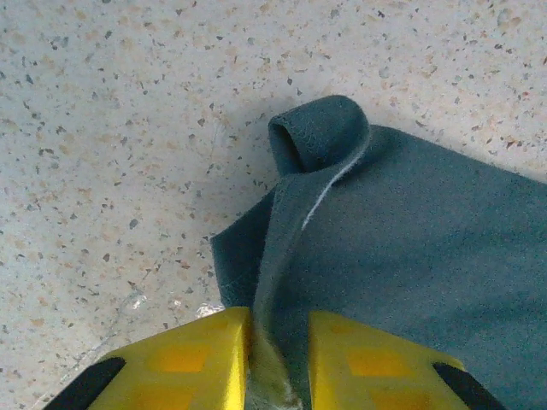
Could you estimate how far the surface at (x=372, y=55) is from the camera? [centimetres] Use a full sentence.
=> The z-distance from the camera to the surface at (x=372, y=55) is 12.4 cm.
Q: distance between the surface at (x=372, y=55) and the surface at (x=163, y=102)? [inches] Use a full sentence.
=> The actual distance between the surface at (x=372, y=55) and the surface at (x=163, y=102) is close to 3.1 in.
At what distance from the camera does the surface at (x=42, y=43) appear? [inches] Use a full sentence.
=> The camera is separated from the surface at (x=42, y=43) by 4.6 in.
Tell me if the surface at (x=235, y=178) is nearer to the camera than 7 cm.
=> no
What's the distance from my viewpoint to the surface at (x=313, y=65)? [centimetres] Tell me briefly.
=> The surface at (x=313, y=65) sits 12.3 cm from the camera.
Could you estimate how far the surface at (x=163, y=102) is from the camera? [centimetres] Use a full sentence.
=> The range from the camera to the surface at (x=163, y=102) is 12.4 cm.
